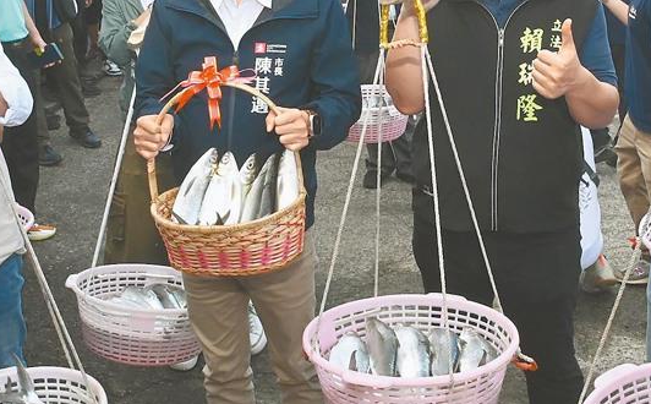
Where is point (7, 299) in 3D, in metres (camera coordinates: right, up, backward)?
(-1.18, -0.36, -3.18)

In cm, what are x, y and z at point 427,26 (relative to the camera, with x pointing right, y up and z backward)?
(37, 63, -287)

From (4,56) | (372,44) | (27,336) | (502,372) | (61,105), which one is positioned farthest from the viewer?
(61,105)

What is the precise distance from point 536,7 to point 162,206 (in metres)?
1.49

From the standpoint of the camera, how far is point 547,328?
3059mm

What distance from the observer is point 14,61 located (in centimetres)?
569

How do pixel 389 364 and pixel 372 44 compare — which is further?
pixel 372 44

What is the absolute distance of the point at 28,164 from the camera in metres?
5.63

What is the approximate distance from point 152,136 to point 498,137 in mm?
1194

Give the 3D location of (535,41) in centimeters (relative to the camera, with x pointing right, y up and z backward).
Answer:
(72, 55, -273)

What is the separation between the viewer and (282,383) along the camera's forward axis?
324cm

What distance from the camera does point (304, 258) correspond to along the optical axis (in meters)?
3.13

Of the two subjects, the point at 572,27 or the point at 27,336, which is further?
the point at 27,336

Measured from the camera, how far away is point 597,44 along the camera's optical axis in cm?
278

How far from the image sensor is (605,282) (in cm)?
501

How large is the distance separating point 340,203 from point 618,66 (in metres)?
2.59

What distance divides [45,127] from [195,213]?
5566 mm

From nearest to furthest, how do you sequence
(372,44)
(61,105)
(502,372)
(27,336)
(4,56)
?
(502,372)
(4,56)
(27,336)
(372,44)
(61,105)

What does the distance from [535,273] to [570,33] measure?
0.92 meters

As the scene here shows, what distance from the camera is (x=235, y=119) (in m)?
2.96

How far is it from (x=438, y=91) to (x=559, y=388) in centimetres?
127

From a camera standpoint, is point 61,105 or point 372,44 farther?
point 61,105

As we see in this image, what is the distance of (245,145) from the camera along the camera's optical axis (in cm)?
300
